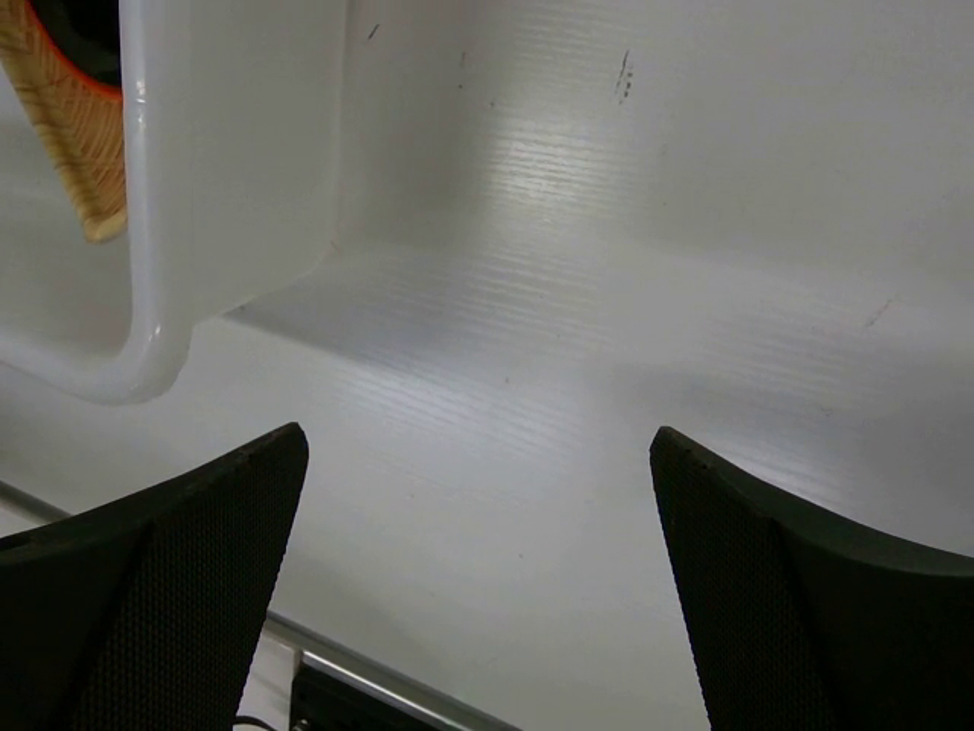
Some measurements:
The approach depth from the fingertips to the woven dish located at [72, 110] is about 0.212 metres.
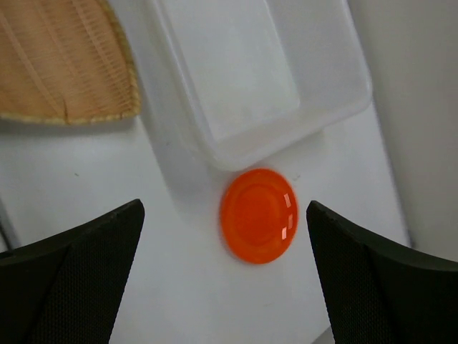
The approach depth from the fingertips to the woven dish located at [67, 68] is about 0.221 metres.
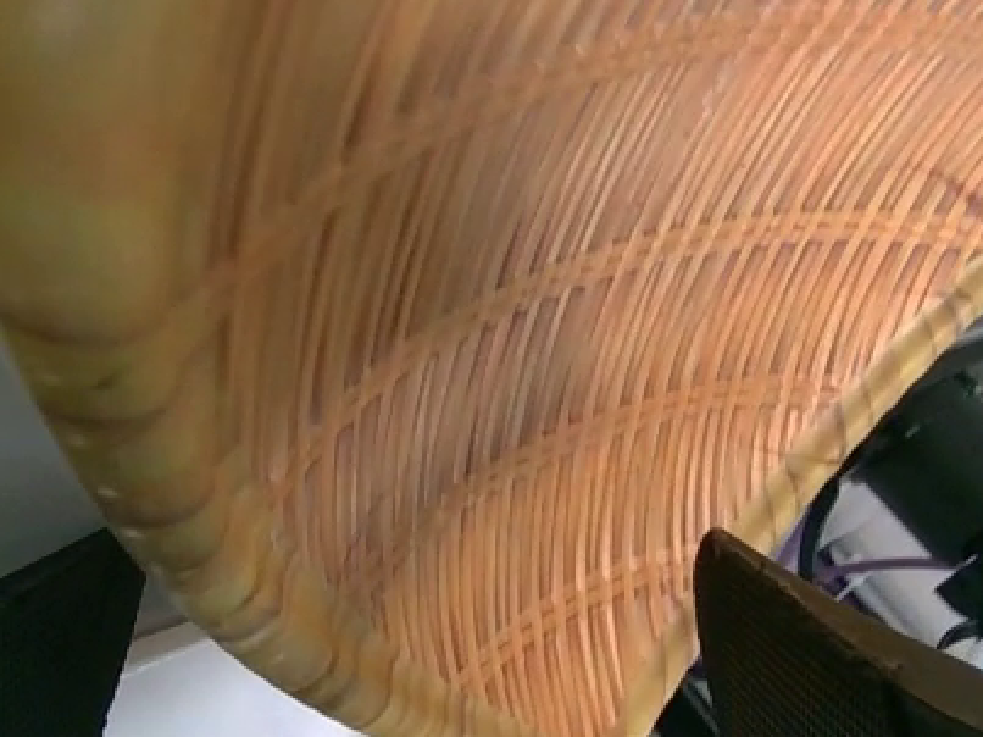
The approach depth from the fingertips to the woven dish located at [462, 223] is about 0.014 metres.
